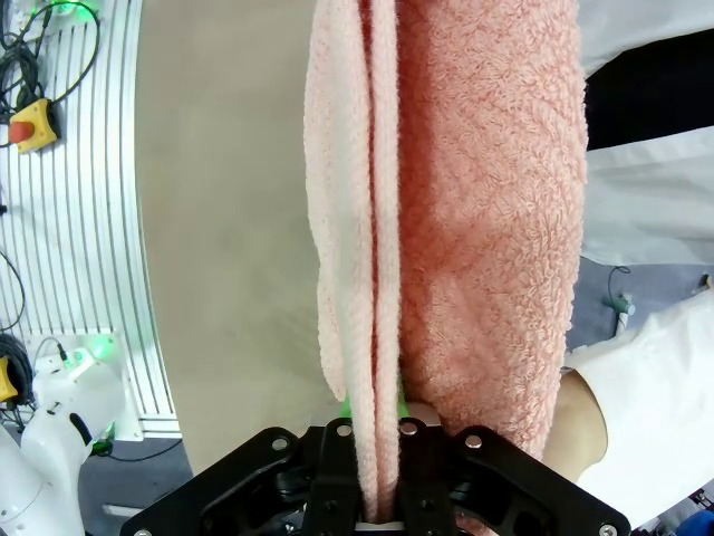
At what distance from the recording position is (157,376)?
0.686 metres

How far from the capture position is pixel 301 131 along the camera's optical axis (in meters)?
0.504

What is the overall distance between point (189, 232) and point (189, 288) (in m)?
0.078

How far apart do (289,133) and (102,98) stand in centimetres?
38.5

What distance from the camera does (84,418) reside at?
521 millimetres

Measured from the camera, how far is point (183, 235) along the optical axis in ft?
1.674

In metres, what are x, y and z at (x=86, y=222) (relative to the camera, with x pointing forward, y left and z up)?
(0.602, 0.487, 0.095)

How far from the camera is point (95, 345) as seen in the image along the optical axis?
64.2cm

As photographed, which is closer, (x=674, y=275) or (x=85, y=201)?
(x=85, y=201)

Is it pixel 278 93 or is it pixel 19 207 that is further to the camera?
pixel 19 207

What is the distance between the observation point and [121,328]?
0.654m

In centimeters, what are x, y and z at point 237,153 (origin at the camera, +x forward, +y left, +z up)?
(49.7, 16.0, 16.1)

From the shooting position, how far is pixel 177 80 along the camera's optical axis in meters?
0.459

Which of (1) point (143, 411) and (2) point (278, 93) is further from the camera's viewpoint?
(1) point (143, 411)

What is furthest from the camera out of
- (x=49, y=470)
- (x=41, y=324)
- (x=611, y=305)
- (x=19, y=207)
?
(x=611, y=305)

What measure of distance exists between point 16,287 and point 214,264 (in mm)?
497

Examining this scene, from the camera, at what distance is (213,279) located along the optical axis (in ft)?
1.742

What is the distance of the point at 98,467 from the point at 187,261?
1698 millimetres

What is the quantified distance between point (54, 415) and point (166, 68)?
1.771 feet

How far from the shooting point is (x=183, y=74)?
458 mm

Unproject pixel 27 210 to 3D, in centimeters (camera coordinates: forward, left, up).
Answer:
(57.3, 63.1, 12.5)

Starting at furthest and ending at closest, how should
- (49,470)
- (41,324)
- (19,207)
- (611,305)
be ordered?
(611,305) > (41,324) > (19,207) > (49,470)

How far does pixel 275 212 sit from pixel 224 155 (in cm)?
10.3
